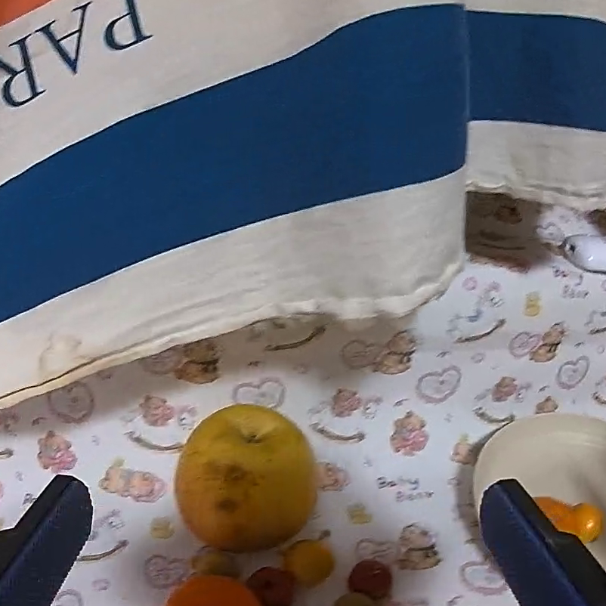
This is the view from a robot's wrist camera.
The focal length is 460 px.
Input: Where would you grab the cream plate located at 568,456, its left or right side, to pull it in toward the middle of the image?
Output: Left
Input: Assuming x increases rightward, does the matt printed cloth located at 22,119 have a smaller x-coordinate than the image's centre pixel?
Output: Yes
